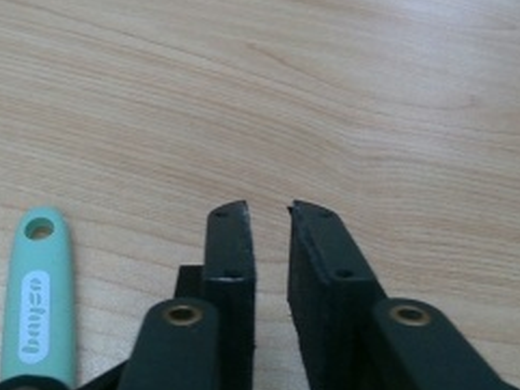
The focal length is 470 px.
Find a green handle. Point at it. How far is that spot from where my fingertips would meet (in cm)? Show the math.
Where the fingertips would meet: pixel (267, 238), depth ~ 11.2 cm
Green handle: pixel (37, 335), depth ~ 11.5 cm
Forward = object depth - fingertip depth = 11.5 - 11.2 = 0.3 cm
Right of the fingertips ~ -5.6 cm
Down from the fingertips ~ 2.4 cm
Straight-line distance = sqrt(forward**2 + right**2 + down**2) = sqrt(0.3**2 + (-5.6)**2 + 2.4**2) = 6.1 cm
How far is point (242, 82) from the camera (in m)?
0.18
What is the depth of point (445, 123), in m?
0.18
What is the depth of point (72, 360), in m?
0.12
